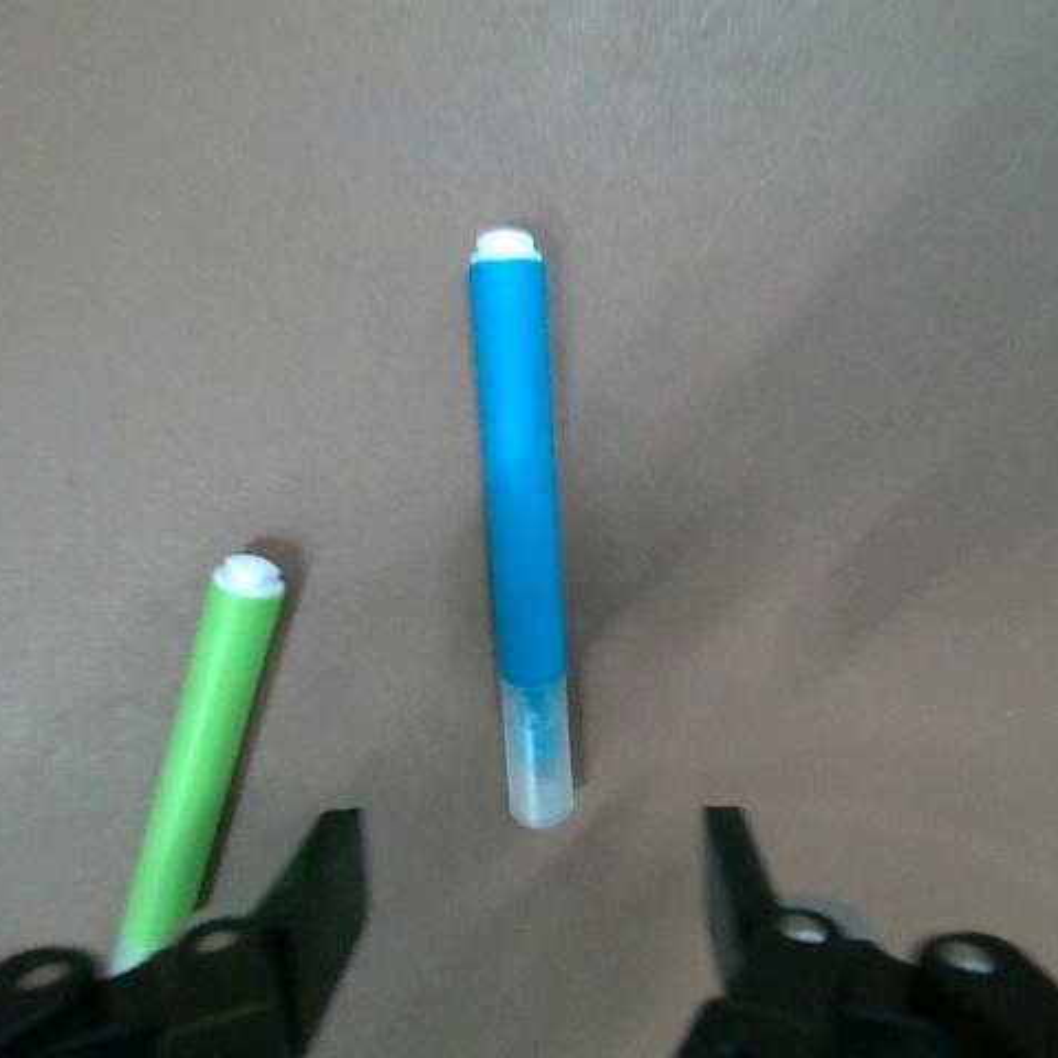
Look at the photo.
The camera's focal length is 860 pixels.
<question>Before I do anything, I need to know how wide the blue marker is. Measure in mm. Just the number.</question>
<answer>15</answer>
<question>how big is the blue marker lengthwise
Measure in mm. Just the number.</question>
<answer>136</answer>
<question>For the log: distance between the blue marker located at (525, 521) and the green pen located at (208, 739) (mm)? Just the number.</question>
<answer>85</answer>
